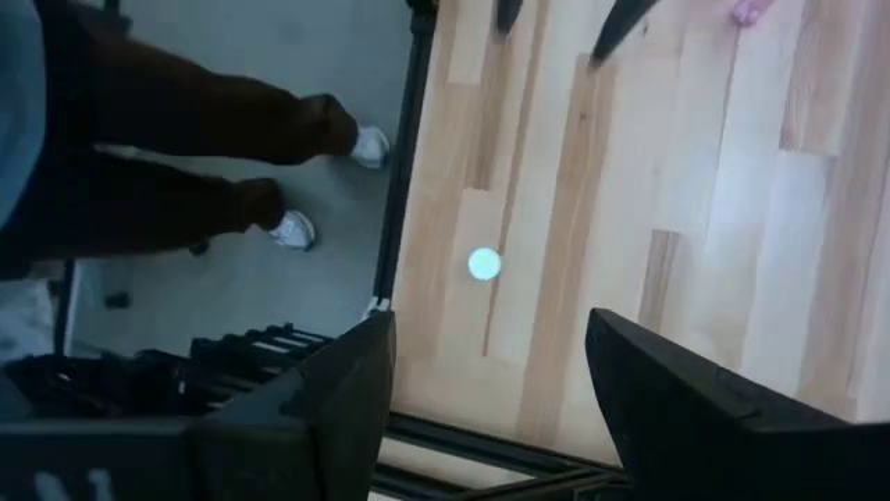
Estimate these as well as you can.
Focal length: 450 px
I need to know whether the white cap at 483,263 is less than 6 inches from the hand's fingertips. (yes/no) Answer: no
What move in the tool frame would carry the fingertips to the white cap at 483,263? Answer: right by 0.6 inches / down by 3.3 inches / forward by 9.7 inches
